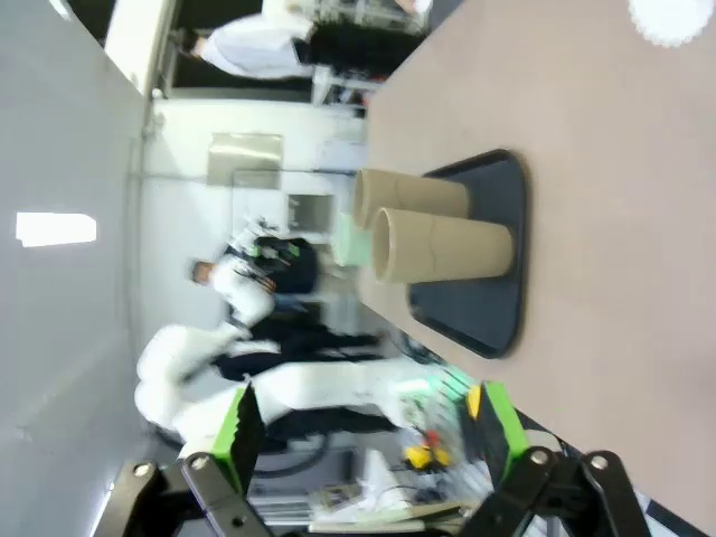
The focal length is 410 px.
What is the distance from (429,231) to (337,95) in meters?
3.289

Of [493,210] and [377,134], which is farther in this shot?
[377,134]

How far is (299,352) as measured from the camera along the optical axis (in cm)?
325.0

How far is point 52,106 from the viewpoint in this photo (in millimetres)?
1894

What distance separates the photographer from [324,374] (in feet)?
3.021

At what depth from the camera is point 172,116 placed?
3.814 metres

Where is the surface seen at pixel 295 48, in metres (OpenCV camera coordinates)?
(-0.388, -1.325, 2.053)

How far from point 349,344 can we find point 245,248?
2.591 m

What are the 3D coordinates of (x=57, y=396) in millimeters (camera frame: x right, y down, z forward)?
(-2123, 816, 2160)

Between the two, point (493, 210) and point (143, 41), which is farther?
point (143, 41)

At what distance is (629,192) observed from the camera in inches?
11.30

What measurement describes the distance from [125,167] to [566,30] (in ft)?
13.439

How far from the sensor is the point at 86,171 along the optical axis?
2.585 m

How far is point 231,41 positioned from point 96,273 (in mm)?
2228

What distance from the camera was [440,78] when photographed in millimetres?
644

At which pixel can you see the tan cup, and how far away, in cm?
[441,247], 42.5 cm

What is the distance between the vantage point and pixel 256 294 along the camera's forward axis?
1.081 meters

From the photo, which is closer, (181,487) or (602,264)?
(181,487)
